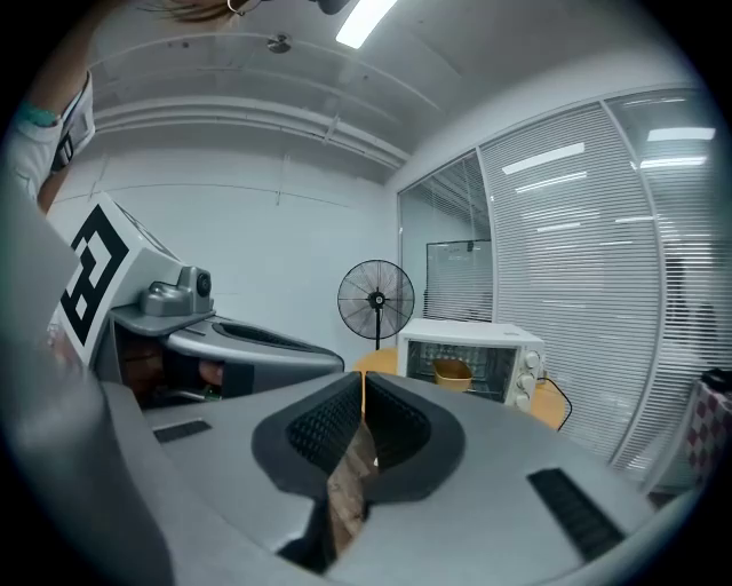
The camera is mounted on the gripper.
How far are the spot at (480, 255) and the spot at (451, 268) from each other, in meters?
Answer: 0.287
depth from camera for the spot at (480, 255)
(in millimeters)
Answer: 1168
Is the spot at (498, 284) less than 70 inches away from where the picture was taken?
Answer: yes
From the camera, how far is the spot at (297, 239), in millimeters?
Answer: 1683
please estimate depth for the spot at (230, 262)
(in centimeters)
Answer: 136.2
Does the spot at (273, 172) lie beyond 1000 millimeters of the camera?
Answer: yes
